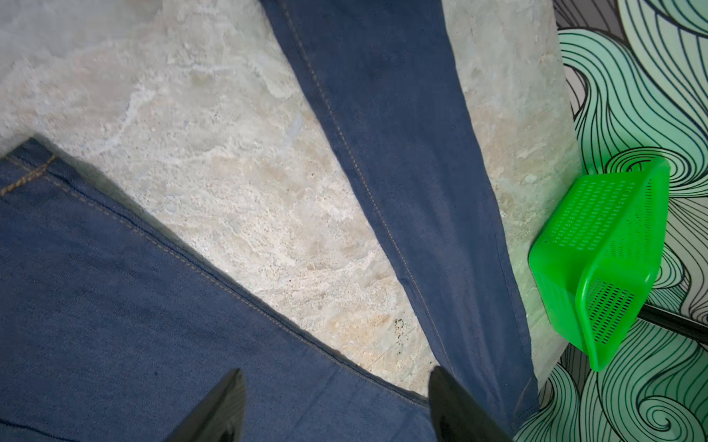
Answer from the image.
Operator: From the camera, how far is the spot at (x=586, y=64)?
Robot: Around 42.1 cm.
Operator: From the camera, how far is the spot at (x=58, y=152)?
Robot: Around 14.8 cm.
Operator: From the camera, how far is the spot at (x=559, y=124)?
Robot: Around 44.6 cm.
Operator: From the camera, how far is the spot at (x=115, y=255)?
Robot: Around 17.1 cm.
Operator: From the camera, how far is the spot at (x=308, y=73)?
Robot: Around 21.3 cm.
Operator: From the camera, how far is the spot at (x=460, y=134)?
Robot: Around 32.9 cm.
